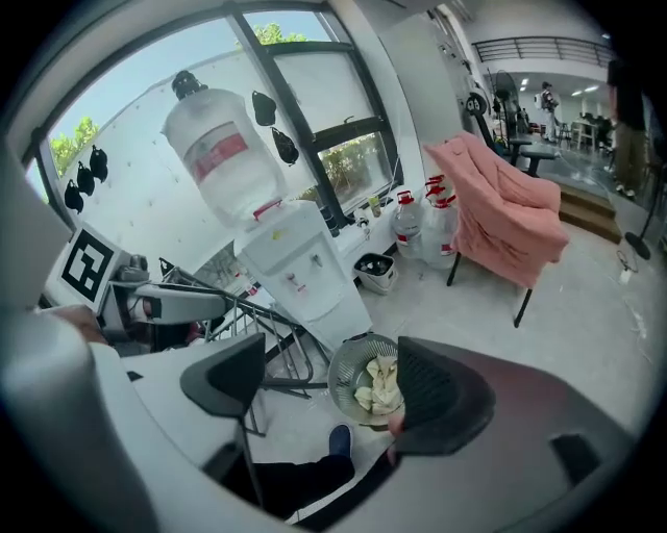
Query: Is the grey metal drying rack @ x=254, y=311 located more distant from the camera compared to the spot at x=413, y=137? True or false?
Result: False.
Query: Report the point-to-point distance between the basket @ x=352, y=377 and the grey metal drying rack @ x=254, y=311. Give it in millimetres. Number only.
Result: 604
Query: What's the distance to the basket @ x=352, y=377 from the camera position, in millimetres? Number only.
Result: 688
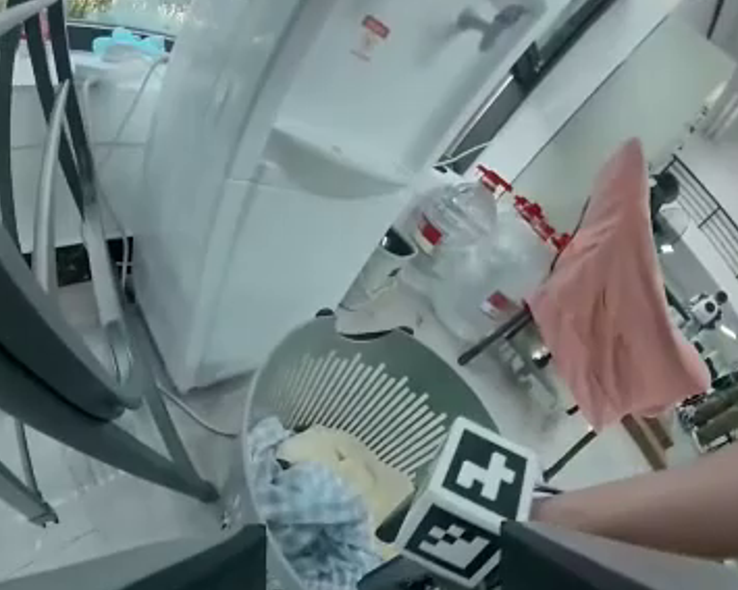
Query: Is the pink cloth @ x=616, y=293 located more distant from the camera compared to the spot at x=406, y=464? True or false?
Result: True.
Query: Report the point-to-point distance between the spot at x=499, y=125 and the spot at x=447, y=516. Give it in millimetres. Number only.
Result: 1798
Query: What's the distance to the spot at x=447, y=516 from the camera position, in millimetres? Number only.
Result: 143
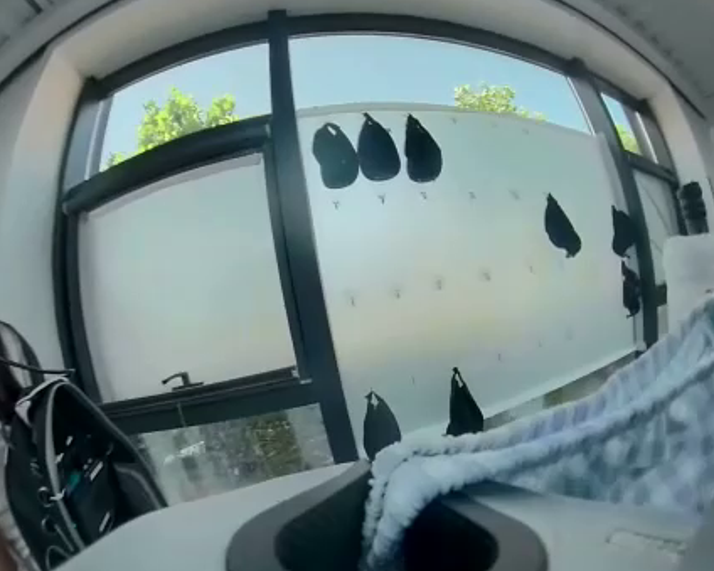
Query: Is the spot at x=602, y=349 located more distant from the camera compared to the spot at x=159, y=223? True or false?
Result: True.
Query: Report the point-to-point distance between the spot at x=602, y=349 and the spot at x=206, y=130. Give it in millimetres. Number only.
Result: 1887
Query: What's the distance to the spot at x=204, y=167 from the camera position, in millimetres? Number only.
Result: 784
